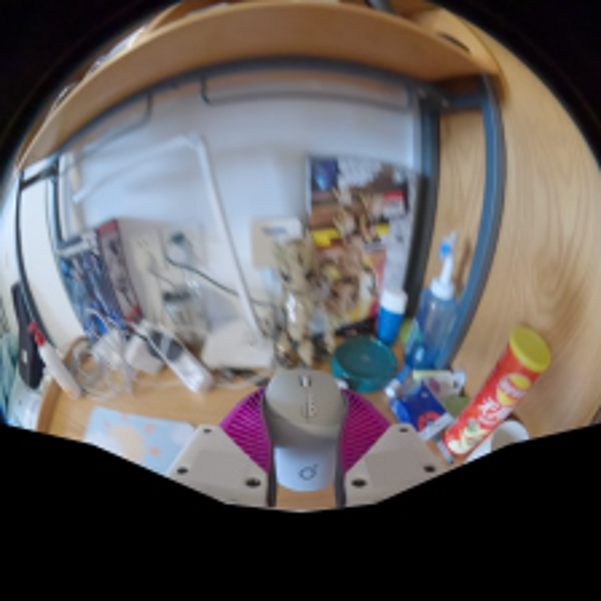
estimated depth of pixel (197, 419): 12.7 inches.
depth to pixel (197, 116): 11.7 inches.
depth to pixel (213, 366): 15.8 inches.
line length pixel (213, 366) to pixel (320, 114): 19.9 inches.
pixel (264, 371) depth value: 16.3 inches.
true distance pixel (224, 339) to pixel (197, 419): 7.2 inches.
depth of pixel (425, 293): 13.7 inches.
